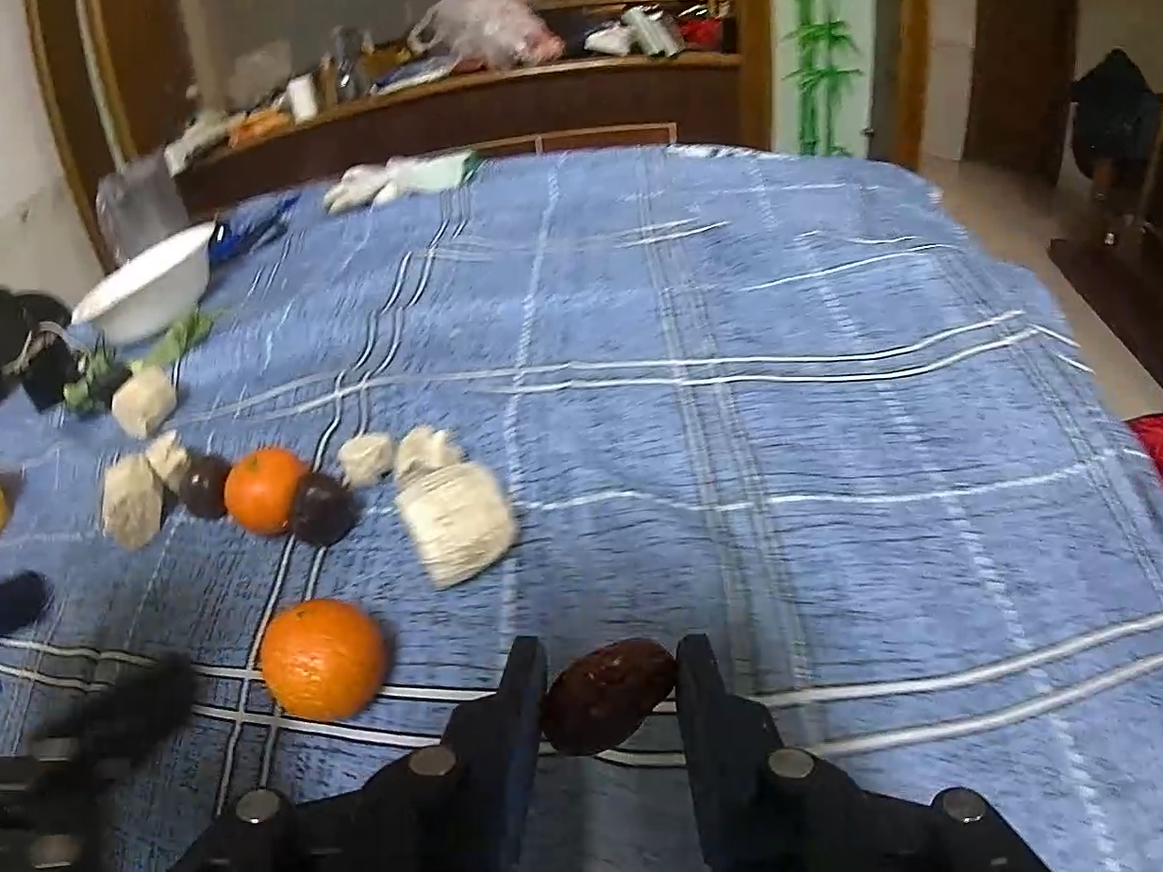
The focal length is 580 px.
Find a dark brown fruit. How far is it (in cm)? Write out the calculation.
Position in the image: (610, 688)
Edges: (554, 746), (656, 643)
Size in the image = sqrt((656 - 554)^2 + (746 - 643)^2) = 145 px
Actual size: about 3.1 cm
Distance from the camera = focal length * actual size / size in the image = 580 * 3.1 / 145 = 12.4 cm
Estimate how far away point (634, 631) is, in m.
0.16
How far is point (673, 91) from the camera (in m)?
0.68
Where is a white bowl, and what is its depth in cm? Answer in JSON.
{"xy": [165, 280], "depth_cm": 32.9}
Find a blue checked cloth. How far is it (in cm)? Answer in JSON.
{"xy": [756, 399], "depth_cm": 22.6}
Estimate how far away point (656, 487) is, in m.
0.20
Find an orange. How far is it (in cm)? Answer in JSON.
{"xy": [322, 650], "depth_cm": 13.5}
